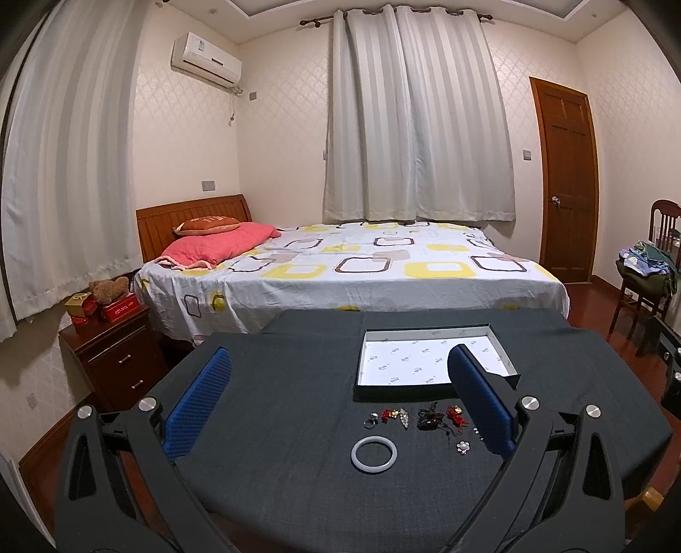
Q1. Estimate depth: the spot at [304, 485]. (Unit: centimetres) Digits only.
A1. 28.3

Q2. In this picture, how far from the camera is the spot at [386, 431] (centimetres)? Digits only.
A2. 37.5

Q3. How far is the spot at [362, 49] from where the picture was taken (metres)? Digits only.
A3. 1.680

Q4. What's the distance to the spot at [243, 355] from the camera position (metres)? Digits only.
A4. 0.616

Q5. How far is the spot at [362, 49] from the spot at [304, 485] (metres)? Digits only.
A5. 2.704

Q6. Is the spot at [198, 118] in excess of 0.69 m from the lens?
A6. Yep.

